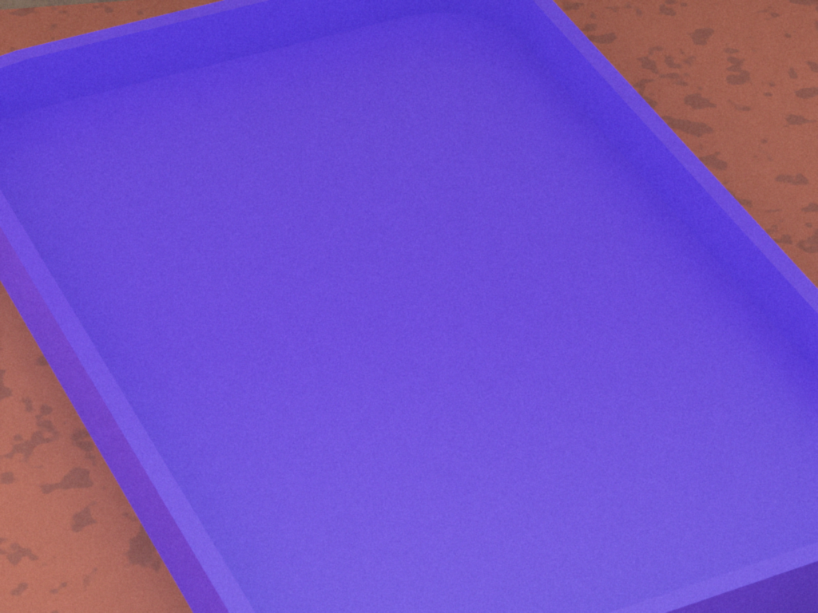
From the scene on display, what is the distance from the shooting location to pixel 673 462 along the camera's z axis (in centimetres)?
57.4

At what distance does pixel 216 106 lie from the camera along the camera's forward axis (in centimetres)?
66.5

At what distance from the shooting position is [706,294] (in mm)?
615

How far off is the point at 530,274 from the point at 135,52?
113mm

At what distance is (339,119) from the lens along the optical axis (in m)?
0.662

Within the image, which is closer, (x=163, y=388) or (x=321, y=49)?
(x=163, y=388)

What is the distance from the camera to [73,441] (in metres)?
0.580

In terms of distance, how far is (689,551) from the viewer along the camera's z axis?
0.554 meters

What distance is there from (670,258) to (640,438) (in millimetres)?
59

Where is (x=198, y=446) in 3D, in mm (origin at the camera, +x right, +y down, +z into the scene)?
(-42, 28, 575)

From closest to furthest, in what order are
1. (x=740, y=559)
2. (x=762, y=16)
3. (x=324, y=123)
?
1. (x=740, y=559)
2. (x=324, y=123)
3. (x=762, y=16)

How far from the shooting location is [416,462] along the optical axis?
1.878ft

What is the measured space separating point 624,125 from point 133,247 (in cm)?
11.4

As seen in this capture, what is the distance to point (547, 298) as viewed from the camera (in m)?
0.613

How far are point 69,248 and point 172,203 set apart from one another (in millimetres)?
27

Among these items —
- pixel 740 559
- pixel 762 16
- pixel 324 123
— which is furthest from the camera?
pixel 762 16

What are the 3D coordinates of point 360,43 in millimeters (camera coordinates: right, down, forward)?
(-12, -63, 686)

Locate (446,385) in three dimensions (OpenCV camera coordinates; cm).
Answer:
(0.8, 1.6, 59.1)

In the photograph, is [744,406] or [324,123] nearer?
[744,406]

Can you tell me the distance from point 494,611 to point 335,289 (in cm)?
10.0

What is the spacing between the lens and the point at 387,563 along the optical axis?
550 mm

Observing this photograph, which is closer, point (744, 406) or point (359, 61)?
point (744, 406)

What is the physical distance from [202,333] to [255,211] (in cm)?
4.3
